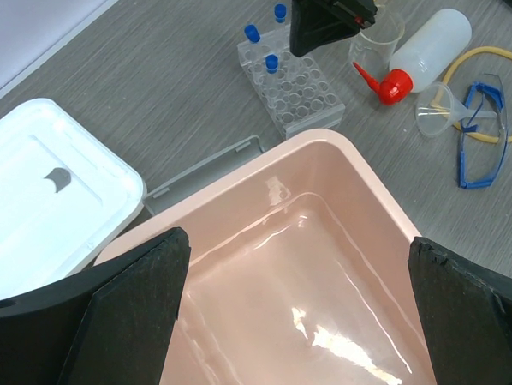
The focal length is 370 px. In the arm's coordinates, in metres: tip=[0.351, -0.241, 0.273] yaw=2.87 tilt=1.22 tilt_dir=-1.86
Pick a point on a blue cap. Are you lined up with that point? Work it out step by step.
Blue cap: pixel (251, 32)
Spot straight below the gripper: (289, 296)
Offset right in the image ≈ -0.044 m
Offset up in the image ≈ 0.251 m
Image right, in the arm's axes = (cos(yaw), sin(yaw)) = (cos(2.87), sin(2.87)) = (-0.963, 0.268)
Image up, in the arm's axes = (-sin(yaw), cos(yaw)) = (-0.268, -0.963)
Move = offset right × image right + offset up × image up = -0.044 × (-0.963, 0.268) + 0.251 × (-0.268, -0.963) = (-0.025, -0.254) m
Goal = tip + move = (0.351, -0.241) + (-0.025, -0.254) = (0.326, -0.495) m
Length of the move = √((-0.025)² + (-0.254)²) = 0.255 m
Lined up (within 0.02 m)? 0.255 ≥ 0.02, so no
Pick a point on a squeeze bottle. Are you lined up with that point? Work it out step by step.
Squeeze bottle: pixel (435, 45)
Spot straight below the gripper: (289, 296)
Offset right in the image ≈ 0.170 m
Offset up in the image ≈ 0.287 m
Image right, in the arm's axes = (cos(yaw), sin(yaw)) = (cos(2.87), sin(2.87)) = (-0.963, 0.268)
Image up, in the arm's axes = (-sin(yaw), cos(yaw)) = (-0.268, -0.963)
Move = offset right × image right + offset up × image up = 0.170 × (-0.963, 0.268) + 0.287 × (-0.268, -0.963) = (-0.241, -0.231) m
Goal = tip + move = (0.351, -0.241) + (-0.241, -0.231) = (0.110, -0.472) m
Length of the move = √((-0.241)² + (-0.231)²) = 0.334 m
Lined up (within 0.02 m)? 0.334 ≥ 0.02, so no
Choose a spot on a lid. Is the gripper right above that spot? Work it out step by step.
Lid: pixel (42, 191)
Spot straight below the gripper: (289, 296)
Offset right in the image ≈ -0.261 m
Offset up in the image ≈ 0.102 m
Image right, in the arm's axes = (cos(yaw), sin(yaw)) = (cos(2.87), sin(2.87)) = (-0.963, 0.268)
Image up, in the arm's axes = (-sin(yaw), cos(yaw)) = (-0.268, -0.963)
Move = offset right × image right + offset up × image up = -0.261 × (-0.963, 0.268) + 0.102 × (-0.268, -0.963) = (0.224, -0.168) m
Goal = tip + move = (0.351, -0.241) + (0.224, -0.168) = (0.575, -0.409) m
Length of the move = √(0.224² + (-0.168)²) = 0.280 m
Lined up (within 0.02 m)? 0.280 ≥ 0.02, so no
